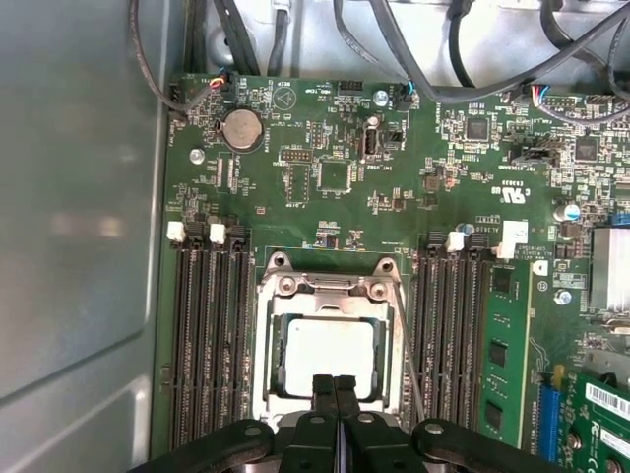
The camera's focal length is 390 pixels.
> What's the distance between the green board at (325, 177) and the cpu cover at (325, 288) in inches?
2.2
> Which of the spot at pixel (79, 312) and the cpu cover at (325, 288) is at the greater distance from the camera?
cpu cover at (325, 288)
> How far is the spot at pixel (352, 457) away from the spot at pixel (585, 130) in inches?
7.9
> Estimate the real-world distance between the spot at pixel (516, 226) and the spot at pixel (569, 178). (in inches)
1.5
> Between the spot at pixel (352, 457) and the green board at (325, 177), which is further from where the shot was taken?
green board at (325, 177)
